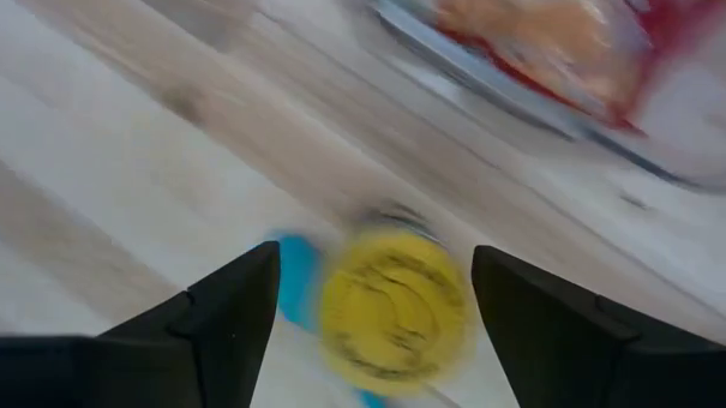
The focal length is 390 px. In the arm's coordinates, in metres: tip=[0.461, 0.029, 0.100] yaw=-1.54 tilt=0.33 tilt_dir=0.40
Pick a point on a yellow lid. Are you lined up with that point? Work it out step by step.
Yellow lid: at (393, 312)
Spot straight below the gripper: (380, 258)
Offset right in the picture ≈ 0.004 m
Offset up in the picture ≈ -0.015 m
Picture right, in the arm's axes = (cos(yaw), sin(yaw)) = (cos(-1.54), sin(-1.54)) = (0.031, -1.000)
Picture up, in the arm's axes = (-sin(yaw), cos(yaw)) = (1.000, 0.031)
Move = offset right × picture right + offset up × picture up = 0.004 × (0.031, -1.000) + (-0.015) × (1.000, 0.031) = (-0.015, -0.004) m
Target = tip + move = (0.461, 0.029) + (-0.015, -0.004) = (0.446, 0.025) m
Length of the move = √((-0.015)² + (-0.004)²) = 0.016 m
Lined up (within 0.02 m)? 0.016 < 0.02, so yes
